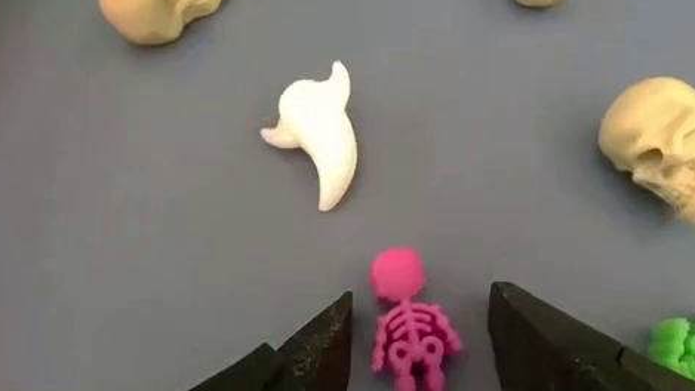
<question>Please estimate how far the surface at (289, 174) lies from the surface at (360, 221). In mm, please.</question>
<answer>22</answer>
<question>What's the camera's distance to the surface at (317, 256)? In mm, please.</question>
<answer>114</answer>
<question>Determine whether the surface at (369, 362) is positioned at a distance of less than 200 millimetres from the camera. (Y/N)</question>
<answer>Y</answer>
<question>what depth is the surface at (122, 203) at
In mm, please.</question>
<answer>122</answer>
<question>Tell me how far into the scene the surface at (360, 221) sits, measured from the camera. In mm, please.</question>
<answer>117</answer>
